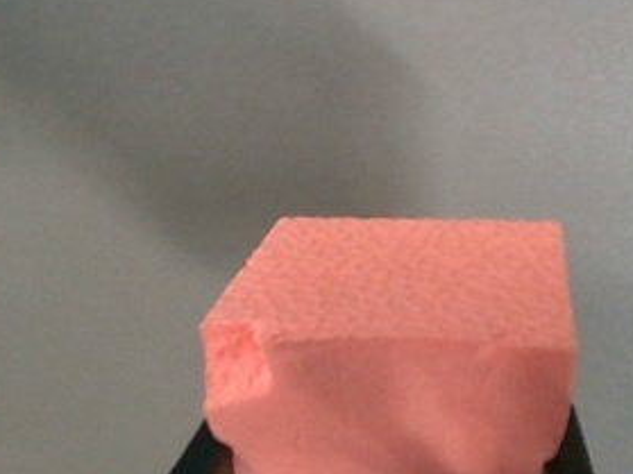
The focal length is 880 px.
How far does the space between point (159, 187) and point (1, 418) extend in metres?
0.096

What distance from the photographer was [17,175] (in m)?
0.281

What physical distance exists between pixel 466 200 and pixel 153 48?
102 mm

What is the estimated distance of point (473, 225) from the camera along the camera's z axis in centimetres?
18.0

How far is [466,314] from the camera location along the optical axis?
143 millimetres

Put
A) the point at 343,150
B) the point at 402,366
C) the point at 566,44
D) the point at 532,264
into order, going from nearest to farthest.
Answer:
the point at 402,366 < the point at 532,264 < the point at 566,44 < the point at 343,150

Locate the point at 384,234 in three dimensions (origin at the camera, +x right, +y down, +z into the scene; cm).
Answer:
(1.4, -0.1, 17.7)

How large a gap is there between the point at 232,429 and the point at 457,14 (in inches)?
5.75

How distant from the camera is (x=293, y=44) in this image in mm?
255

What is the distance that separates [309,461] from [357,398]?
1.3cm

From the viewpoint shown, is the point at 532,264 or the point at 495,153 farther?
the point at 495,153

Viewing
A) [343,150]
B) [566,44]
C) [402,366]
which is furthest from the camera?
[343,150]

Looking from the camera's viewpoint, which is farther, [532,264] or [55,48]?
[55,48]

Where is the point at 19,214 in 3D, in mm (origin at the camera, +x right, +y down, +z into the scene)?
(-90, -8, 285)

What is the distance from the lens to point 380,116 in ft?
0.846

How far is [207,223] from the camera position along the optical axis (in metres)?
0.277

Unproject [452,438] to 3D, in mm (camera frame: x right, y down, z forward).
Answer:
(21, 31, 139)

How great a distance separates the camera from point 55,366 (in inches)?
11.78

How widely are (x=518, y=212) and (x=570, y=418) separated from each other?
121mm

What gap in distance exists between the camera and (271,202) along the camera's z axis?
0.890 ft

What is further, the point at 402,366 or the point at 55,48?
the point at 55,48

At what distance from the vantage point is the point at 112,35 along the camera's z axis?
0.863 feet

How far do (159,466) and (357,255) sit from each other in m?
0.164
